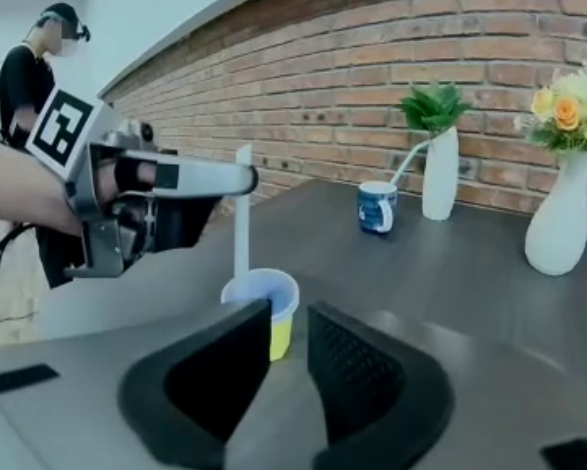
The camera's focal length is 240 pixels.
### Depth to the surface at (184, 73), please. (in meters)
1.109 m

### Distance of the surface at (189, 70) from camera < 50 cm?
no

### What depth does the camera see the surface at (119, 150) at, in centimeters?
15.6 cm

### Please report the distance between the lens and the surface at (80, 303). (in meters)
0.327 m

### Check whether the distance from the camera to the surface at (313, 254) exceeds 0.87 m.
no

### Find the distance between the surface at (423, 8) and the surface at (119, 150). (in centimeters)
71.9 cm

